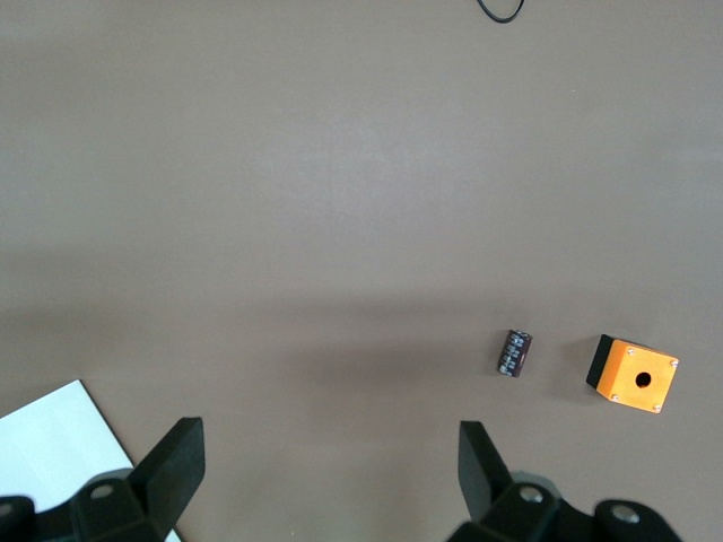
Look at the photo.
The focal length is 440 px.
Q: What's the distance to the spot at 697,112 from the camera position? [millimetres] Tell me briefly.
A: Relative to the camera, the spot at 697,112 sits at a depth of 584mm.
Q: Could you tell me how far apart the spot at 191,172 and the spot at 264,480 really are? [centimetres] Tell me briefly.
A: The real-world distance between the spot at 191,172 and the spot at 264,480 is approximately 46.5cm.
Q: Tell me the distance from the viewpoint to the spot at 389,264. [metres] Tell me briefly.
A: Seen from the camera, the spot at 389,264 lies at a depth of 0.614m.
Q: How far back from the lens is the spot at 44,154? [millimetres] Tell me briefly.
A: The spot at 44,154 lies at roughly 604mm from the camera.
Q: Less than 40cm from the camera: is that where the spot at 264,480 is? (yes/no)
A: no
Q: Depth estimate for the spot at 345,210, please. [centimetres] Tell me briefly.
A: The spot at 345,210 has a depth from the camera of 60.7cm.
